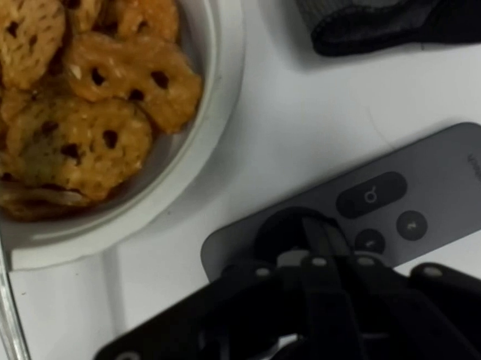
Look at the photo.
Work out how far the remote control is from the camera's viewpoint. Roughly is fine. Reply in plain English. The depth is 18 cm.
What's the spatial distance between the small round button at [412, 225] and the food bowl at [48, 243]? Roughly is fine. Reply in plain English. Somewhere around 15 cm.
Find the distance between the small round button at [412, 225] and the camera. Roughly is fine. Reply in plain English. It's roughly 18 cm from the lens.
